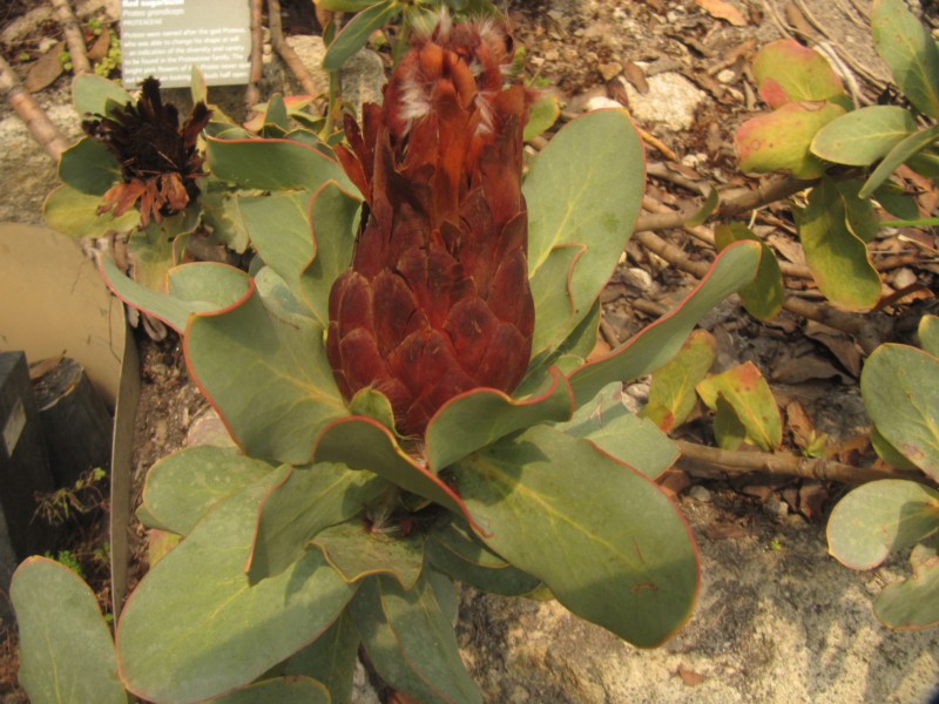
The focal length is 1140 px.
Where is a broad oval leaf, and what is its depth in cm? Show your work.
Pixel: (586, 530)
Edges: (480, 451), (689, 610)
Size in pixels = sqrt((689 - 480)^2 + (610 - 451)^2) = 263 px
True size ≈ 8.1 cm
Distance = focal length * true size / size in pixels = 1140 * 8.1 / 263 = 35.1 cm
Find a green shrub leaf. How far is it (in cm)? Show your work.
Pixel: (579, 216)
Edges: (541, 352), (607, 110)
Size in pixels = sqrt((607 - 541)^2 + (352 - 110)^2) = 251 px
True size ≈ 8.8 cm
Distance = focal length * true size / size in pixels = 1140 * 8.8 / 251 = 40.0 cm
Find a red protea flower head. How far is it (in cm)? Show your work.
Pixel: (436, 230)
Edges: (414, 434), (460, 26)
Size in pixels = sqrt((460 - 414)^2 + (434 - 26)^2) = 411 px
True size ≈ 12.6 cm
Distance = focal length * true size / size in pixels = 1140 * 12.6 / 411 = 34.9 cm
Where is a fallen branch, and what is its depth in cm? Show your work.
Pixel: (778, 466)
Edges: (682, 457), (926, 480)
Size in pixels = sqrt((926 - 682)^2 + (480 - 457)^2) = 245 px
True size ≈ 11.3 cm
Distance = focal length * true size / size in pixels = 1140 * 11.3 / 245 = 52.6 cm
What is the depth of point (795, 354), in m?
0.614
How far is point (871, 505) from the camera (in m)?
0.439
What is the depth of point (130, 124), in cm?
56.0
